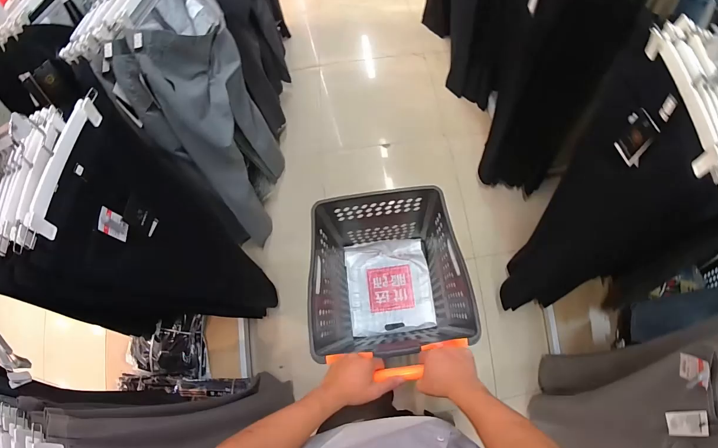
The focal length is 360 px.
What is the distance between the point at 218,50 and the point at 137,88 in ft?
1.086

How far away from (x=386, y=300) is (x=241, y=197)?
2.174ft

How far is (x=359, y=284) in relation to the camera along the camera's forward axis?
137.9cm

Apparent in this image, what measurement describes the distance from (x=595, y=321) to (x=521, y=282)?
0.398 m

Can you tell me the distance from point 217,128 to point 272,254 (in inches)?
29.57

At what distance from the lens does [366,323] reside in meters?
1.326

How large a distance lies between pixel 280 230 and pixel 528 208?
3.663ft

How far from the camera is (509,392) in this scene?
1.267 metres

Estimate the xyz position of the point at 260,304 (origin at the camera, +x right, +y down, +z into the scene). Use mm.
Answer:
(-393, 326, 1394)

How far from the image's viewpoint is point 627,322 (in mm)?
1141

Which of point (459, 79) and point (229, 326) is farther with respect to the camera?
point (459, 79)

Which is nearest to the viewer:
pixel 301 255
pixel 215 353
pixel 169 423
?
pixel 169 423

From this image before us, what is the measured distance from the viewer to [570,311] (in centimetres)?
126.1

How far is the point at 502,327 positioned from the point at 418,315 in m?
0.340

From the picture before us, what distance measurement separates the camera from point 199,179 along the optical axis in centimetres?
103.2

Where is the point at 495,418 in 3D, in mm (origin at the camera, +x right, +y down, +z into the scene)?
(171, 250, 390)

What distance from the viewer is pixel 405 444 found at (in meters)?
0.375

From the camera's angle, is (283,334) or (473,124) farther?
(473,124)

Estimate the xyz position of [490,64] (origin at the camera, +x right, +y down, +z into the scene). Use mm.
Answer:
(608, -727, 1478)

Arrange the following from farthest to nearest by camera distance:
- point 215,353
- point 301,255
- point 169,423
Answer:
1. point 301,255
2. point 215,353
3. point 169,423

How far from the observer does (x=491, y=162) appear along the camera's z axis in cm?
139.0

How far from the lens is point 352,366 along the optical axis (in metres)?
0.534

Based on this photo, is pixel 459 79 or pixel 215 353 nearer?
pixel 215 353
